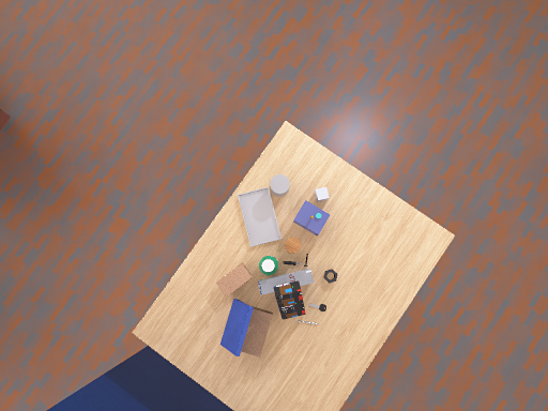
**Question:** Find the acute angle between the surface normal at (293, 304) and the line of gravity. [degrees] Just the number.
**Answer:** 59

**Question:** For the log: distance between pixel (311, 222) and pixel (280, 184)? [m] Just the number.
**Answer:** 0.124

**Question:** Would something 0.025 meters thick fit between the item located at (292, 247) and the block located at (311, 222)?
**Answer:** yes

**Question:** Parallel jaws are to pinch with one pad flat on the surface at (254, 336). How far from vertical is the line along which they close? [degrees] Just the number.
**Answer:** 0

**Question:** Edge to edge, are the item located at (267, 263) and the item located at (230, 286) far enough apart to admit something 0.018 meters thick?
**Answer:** yes

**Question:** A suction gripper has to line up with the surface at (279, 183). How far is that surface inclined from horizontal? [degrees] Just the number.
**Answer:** 0

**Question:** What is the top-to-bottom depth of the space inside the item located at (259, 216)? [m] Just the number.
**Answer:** 0.008

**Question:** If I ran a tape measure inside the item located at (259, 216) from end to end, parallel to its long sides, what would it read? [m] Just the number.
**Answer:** 0.138

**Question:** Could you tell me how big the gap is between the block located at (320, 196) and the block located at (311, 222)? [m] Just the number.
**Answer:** 0.021

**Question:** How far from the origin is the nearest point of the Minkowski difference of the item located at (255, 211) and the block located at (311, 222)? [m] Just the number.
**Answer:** 0.041

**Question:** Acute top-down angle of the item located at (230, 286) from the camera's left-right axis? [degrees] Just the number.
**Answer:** 37

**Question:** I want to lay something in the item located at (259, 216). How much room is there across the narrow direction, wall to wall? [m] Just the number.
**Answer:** 0.079

